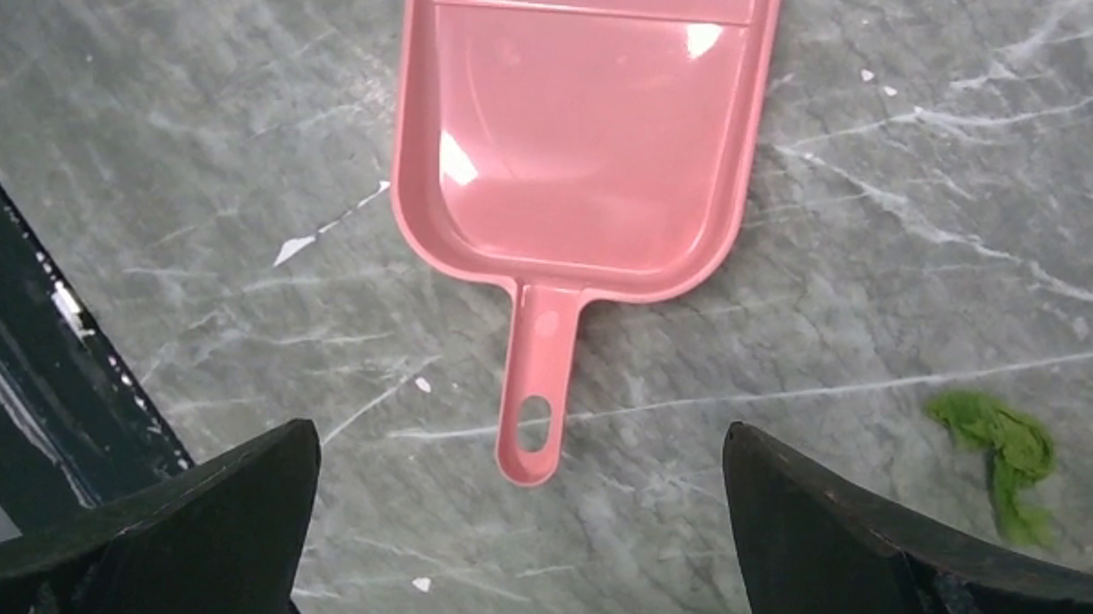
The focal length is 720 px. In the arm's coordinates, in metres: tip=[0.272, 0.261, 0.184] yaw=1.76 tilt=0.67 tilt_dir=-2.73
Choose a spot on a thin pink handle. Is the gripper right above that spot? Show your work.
Thin pink handle: at (547, 311)
Spot straight below the gripper: (599, 309)
Error right in the image ~ -0.018 m
Error up in the image ~ 0.003 m
Image right, in the arm's axes = (cos(yaw), sin(yaw)) = (cos(1.76), sin(1.76)) = (-0.188, 0.982)
Image up, in the arm's axes = (-sin(yaw), cos(yaw)) = (-0.982, -0.188)
Move = error right * image right + error up * image up = -0.018 * (-0.188, 0.982) + 0.003 * (-0.982, -0.188) = (0.000, -0.018) m
Goal = tip + move = (0.272, 0.261) + (0.000, -0.018) = (0.272, 0.243) m
Length of the move = sqrt(0.000**2 + (-0.018)**2) = 0.018 m
Lined up (within 0.02 m)? 0.018 < 0.02, so yes
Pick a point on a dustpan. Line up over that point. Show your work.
Dustpan: at (574, 137)
Spot straight below the gripper: (599, 309)
Error right in the image ~ -0.012 m
Error up in the image ~ 0.072 m
Image right, in the arm's axes = (cos(yaw), sin(yaw)) = (cos(1.76), sin(1.76)) = (-0.188, 0.982)
Image up, in the arm's axes = (-sin(yaw), cos(yaw)) = (-0.982, -0.188)
Move = error right * image right + error up * image up = -0.012 * (-0.188, 0.982) + 0.072 * (-0.982, -0.188) = (-0.068, -0.025) m
Goal = tip + move = (0.272, 0.261) + (-0.068, -0.025) = (0.204, 0.236) m
Length of the move = sqrt((-0.068)**2 + (-0.025)**2) = 0.072 m
Lined up to begin with (within 0.02 m)? 0.072 >= 0.02, so no
